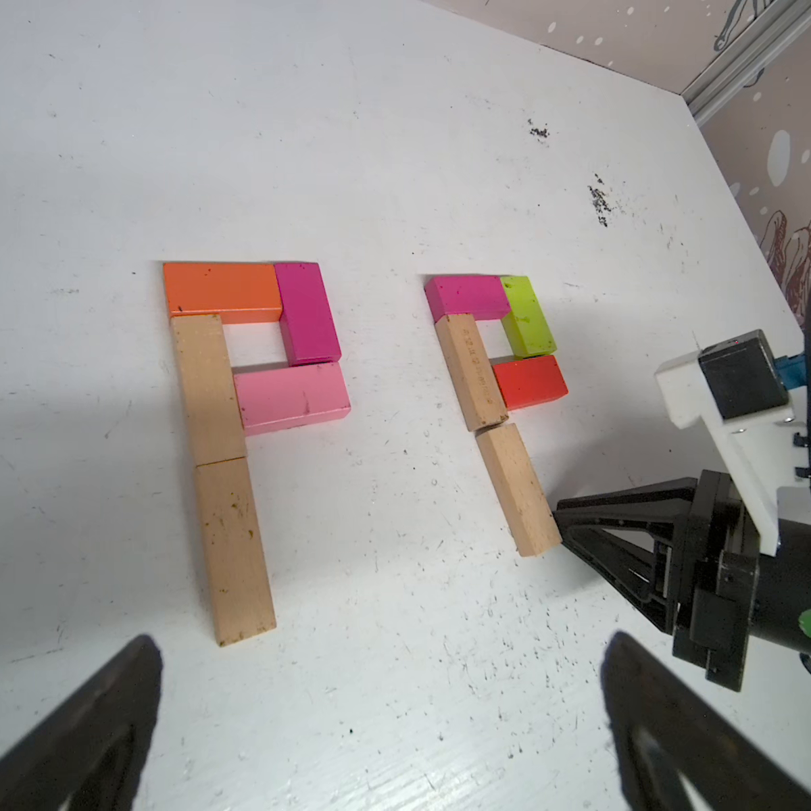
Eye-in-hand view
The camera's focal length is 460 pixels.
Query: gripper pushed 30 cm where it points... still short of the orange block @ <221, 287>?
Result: No.
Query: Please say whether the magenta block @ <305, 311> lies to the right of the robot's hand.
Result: No.
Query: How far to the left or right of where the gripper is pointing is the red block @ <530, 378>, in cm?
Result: 10.8 cm right.
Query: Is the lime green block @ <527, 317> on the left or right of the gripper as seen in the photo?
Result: Right.
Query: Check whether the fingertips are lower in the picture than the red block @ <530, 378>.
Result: Yes.
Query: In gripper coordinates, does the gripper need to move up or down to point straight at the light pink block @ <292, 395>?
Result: Down.
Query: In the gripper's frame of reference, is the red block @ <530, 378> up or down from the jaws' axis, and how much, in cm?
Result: 4.7 cm down.
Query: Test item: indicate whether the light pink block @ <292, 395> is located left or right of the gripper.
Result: Left.
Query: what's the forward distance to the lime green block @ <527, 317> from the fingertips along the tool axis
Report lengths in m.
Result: 0.266 m.
